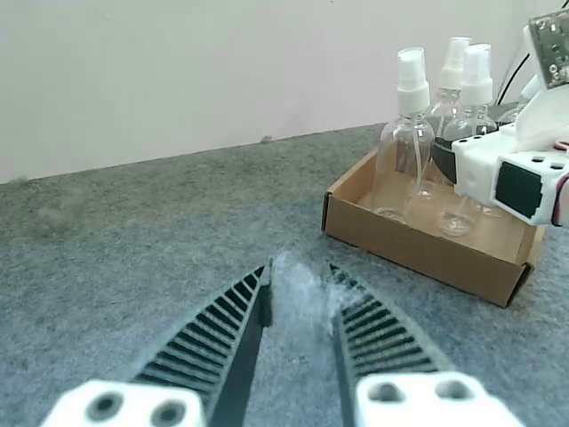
Query: At what distance from the camera does point x=30, y=399 appear, in metres?
Result: The distance between the lens and point x=30, y=399 is 0.215 m.
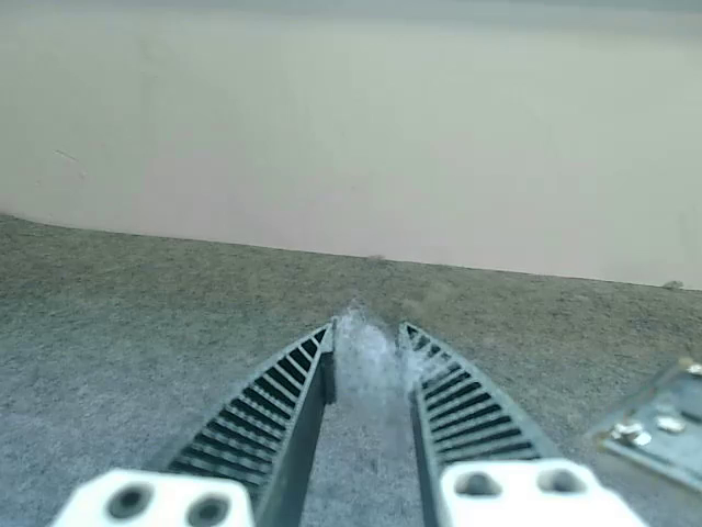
Query: At what distance from the camera does point x=573, y=268 appear, in metres?
Result: The distance between the lens and point x=573, y=268 is 0.453 m.
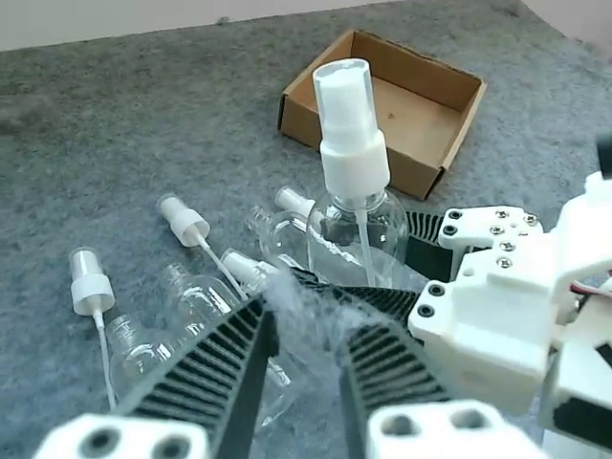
Query: At what distance from the camera does the cardboard box seen at x=297, y=106 appear, in metres?
Result: The distance between the lens and the cardboard box seen at x=297, y=106 is 0.363 m.
